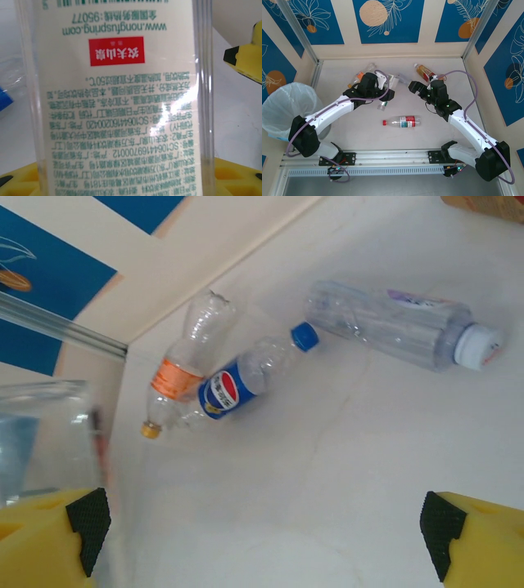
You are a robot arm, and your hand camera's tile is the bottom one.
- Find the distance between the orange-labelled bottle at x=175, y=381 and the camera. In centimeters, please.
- ~48.5 centimeters
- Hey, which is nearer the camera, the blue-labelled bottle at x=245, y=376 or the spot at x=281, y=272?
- the blue-labelled bottle at x=245, y=376
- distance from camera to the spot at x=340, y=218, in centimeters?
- ~41.9 centimeters
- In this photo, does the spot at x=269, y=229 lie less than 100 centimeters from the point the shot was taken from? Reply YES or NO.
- YES
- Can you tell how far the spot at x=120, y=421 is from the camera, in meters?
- ~0.725 meters
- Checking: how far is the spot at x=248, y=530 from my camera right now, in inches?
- ~14.6 inches
